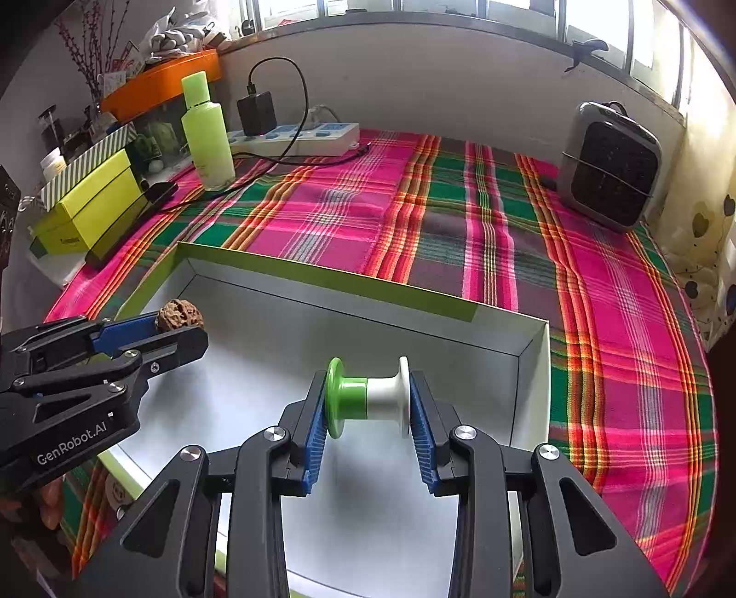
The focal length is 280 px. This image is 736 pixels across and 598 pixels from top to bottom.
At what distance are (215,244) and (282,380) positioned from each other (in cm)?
14.9

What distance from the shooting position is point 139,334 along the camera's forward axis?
125 millimetres

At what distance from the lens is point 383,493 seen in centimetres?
10.7

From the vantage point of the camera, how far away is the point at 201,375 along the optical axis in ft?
0.48

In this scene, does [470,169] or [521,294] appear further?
[470,169]

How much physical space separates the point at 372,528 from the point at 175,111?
639 mm

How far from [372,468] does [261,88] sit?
0.64m

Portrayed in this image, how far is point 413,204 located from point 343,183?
0.08m

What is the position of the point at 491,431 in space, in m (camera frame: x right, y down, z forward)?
(0.061, 0.060, 0.119)

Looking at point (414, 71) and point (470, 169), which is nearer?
point (470, 169)

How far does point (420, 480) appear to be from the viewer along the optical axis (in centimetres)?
10.9

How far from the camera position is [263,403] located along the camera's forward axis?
135mm

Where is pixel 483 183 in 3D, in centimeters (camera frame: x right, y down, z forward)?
(12.8, -13.7, 26.8)

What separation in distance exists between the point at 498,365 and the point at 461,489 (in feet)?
0.31

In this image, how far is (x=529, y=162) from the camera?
12.47 inches

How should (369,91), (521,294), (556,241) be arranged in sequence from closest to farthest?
(521,294) < (556,241) < (369,91)

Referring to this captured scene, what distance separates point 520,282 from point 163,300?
258 mm

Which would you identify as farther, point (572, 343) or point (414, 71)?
point (414, 71)

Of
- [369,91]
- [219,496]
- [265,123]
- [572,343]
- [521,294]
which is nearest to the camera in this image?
[219,496]

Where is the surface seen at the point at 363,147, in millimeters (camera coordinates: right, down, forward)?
(-3, -214, 332)

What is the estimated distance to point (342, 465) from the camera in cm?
11.6

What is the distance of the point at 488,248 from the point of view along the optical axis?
200mm

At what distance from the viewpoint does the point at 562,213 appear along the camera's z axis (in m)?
0.24
